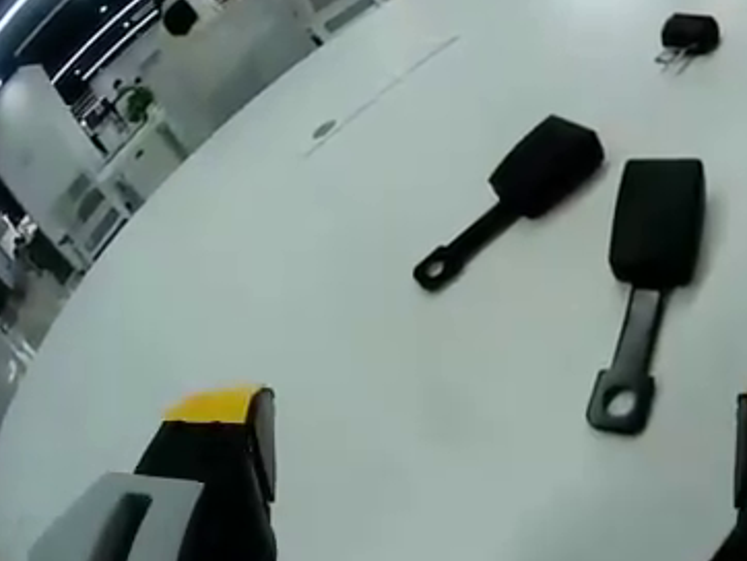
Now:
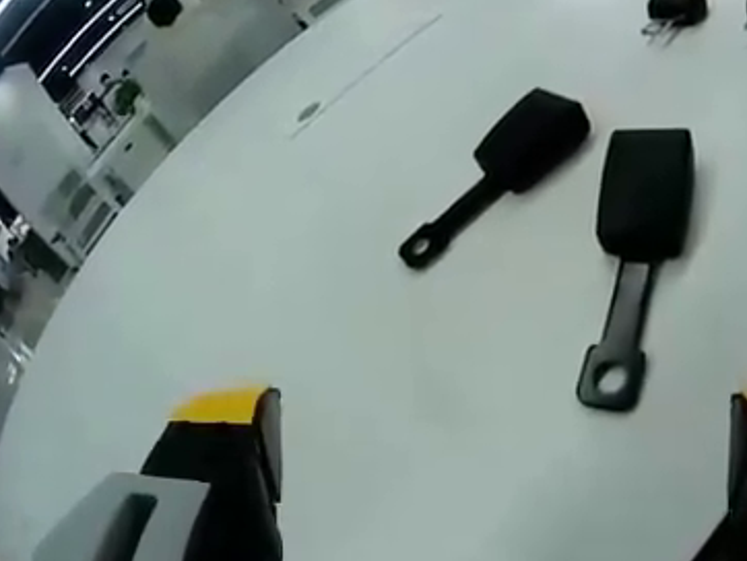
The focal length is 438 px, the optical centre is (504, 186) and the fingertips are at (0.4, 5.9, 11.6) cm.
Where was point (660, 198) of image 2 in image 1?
[672, 227]
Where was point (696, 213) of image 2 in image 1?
[706, 242]
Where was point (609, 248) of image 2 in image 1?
[621, 275]
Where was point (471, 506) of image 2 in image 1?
[478, 523]
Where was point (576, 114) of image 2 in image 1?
[591, 142]
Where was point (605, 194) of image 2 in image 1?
[618, 223]
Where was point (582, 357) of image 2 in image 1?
[593, 381]
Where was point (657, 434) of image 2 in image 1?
[664, 457]
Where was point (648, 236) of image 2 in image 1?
[660, 264]
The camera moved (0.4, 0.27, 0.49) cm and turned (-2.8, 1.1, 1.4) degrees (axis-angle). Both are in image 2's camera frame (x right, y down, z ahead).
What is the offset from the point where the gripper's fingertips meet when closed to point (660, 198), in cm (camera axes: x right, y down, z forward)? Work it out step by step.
In image 1: (672, 227)
Lens distortion: small
Corrected for the turn = (672, 227) rotated by (2.8, -1.1, -1.4) degrees = (663, 201)
Parallax in x = 663 - 660 = 3 px, too small to triangulate
Depth by eye ≈ 21.2 cm
Right of the camera ≈ 7.9 cm
Down from the camera ≈ 0.6 cm
Offset = (right, down, depth) - fingertips = (7.9, 0.6, 21.2) - (0.4, 5.9, 11.6) = (7.5, -5.3, 9.6) cm
Is that point where the fingertips would close? no
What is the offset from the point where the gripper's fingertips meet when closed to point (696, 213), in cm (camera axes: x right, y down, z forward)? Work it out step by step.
In image 1: (706, 242)
Lens distortion: too large to triangulate
Depth by eye ≈ 23.1 cm
Right of the camera ≈ 10.9 cm
Down from the camera ≈ 1.5 cm
Offset = (right, down, depth) - fingertips = (10.9, 1.5, 23.1) - (0.4, 5.9, 11.6) = (10.5, -4.4, 11.5) cm
Is that point where the fingertips would close? no
